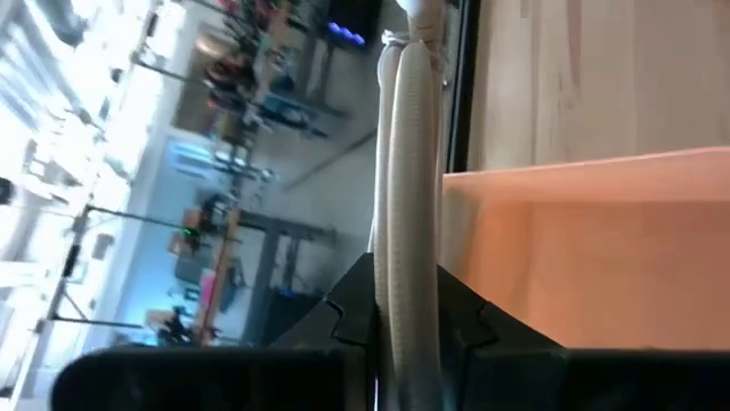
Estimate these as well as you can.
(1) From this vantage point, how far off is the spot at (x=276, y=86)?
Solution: The depth is 3.73 meters.
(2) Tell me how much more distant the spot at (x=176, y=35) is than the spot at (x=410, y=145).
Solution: Looks like 3.44 meters.
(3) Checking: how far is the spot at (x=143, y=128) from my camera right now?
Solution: That's 3.48 meters.
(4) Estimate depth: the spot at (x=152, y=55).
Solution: The camera is 3.47 meters from the spot at (x=152, y=55).
